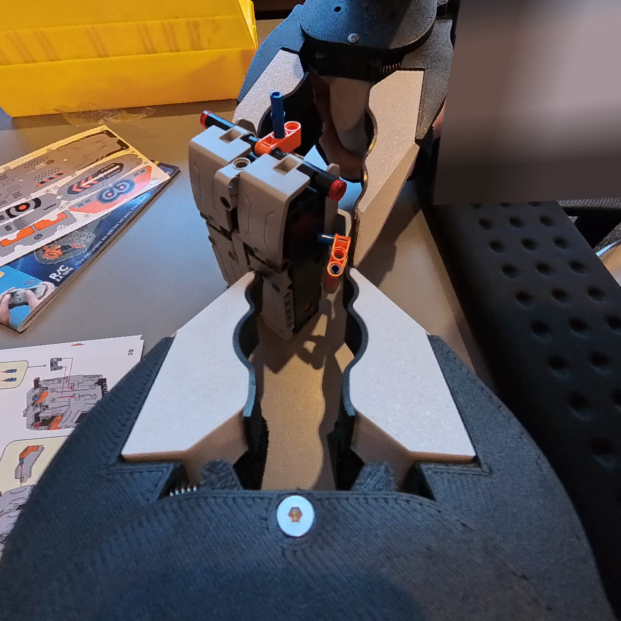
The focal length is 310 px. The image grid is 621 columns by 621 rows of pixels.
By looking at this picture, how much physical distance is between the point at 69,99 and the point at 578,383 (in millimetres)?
512

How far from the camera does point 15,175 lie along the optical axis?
11.12 inches

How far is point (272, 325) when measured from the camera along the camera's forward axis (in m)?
0.194

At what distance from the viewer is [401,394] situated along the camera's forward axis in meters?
0.076

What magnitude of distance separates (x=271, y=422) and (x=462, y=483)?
0.443ft

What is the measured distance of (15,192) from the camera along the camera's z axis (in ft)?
0.890

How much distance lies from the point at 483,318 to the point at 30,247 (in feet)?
1.103

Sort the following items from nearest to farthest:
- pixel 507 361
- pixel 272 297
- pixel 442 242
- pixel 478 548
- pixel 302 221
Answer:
1. pixel 478 548
2. pixel 302 221
3. pixel 272 297
4. pixel 507 361
5. pixel 442 242

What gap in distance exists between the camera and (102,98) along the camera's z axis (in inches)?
12.94

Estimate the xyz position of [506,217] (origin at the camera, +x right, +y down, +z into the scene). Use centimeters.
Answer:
(14.6, -7.0, 23.1)

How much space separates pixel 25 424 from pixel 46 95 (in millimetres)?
345

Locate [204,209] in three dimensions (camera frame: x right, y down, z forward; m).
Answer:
(-0.052, -0.049, 0.148)

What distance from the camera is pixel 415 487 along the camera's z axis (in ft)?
0.211

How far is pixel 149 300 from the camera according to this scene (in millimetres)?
220

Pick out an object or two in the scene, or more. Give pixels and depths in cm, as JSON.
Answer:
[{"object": "black perforated mat", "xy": [555, 330], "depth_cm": 18.6}, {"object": "blue booklet", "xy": [94, 245], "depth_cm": 24.1}, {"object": "assembly", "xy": [251, 210], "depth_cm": 12.5}, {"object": "orange connector", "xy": [335, 260], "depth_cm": 14.1}, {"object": "grey table", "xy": [143, 282], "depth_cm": 22.8}, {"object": "yellow bin", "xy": [95, 30], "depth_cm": 27.5}]

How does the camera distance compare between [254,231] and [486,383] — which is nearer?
[254,231]

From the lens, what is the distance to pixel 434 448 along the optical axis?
0.213ft

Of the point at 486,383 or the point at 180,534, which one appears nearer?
the point at 180,534
